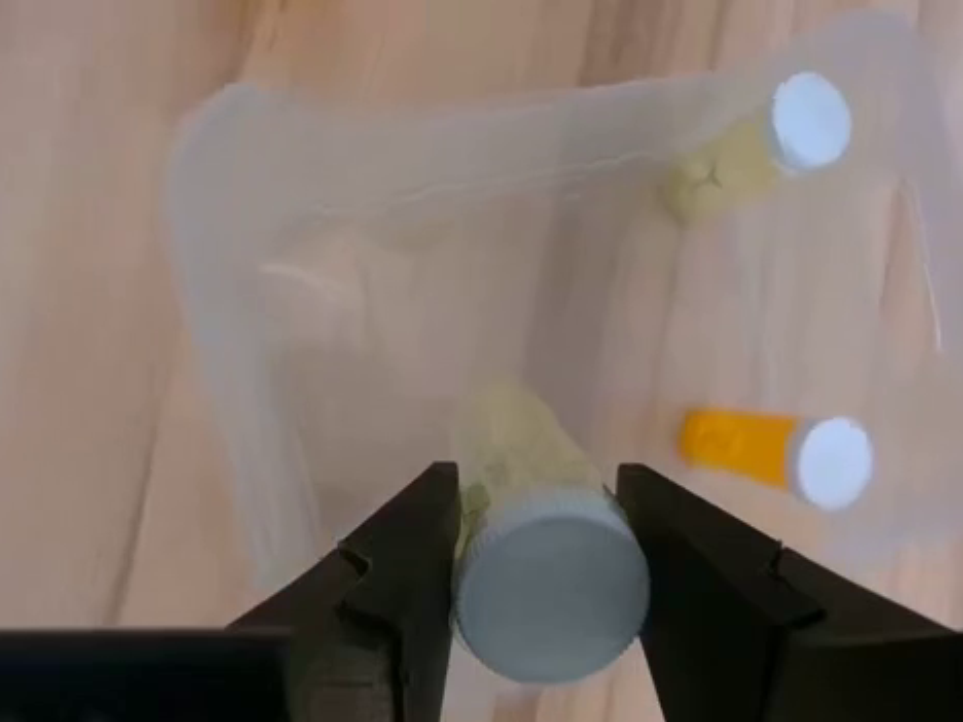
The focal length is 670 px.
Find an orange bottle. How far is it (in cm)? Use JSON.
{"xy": [776, 453], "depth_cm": 20.2}
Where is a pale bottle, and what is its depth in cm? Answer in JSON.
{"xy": [766, 145], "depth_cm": 20.0}
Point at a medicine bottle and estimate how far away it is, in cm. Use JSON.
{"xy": [540, 587], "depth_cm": 8.5}
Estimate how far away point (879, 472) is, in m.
0.283
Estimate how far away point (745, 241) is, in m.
0.268
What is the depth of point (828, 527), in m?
0.275
